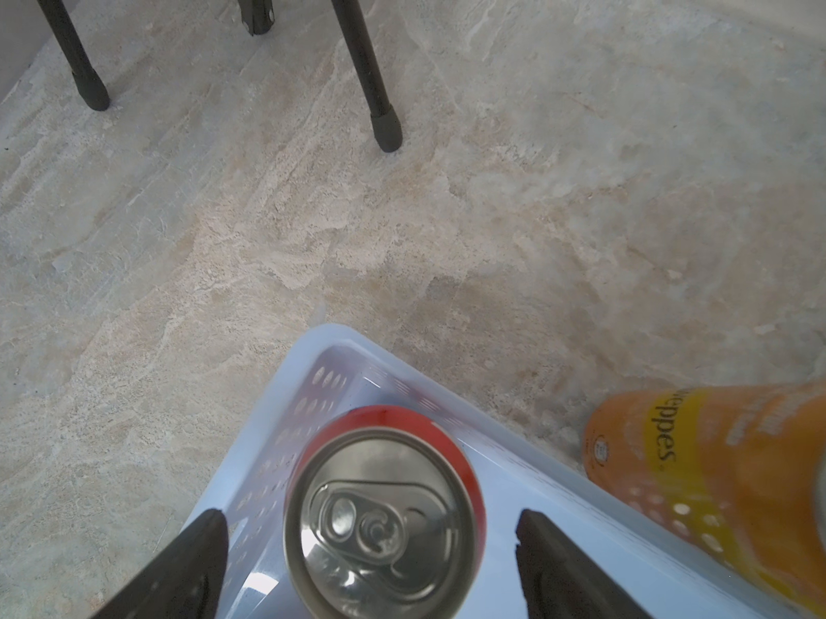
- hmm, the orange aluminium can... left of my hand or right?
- Right.
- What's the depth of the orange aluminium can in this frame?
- 10 cm.
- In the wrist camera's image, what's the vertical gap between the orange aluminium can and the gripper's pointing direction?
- 1 cm up.
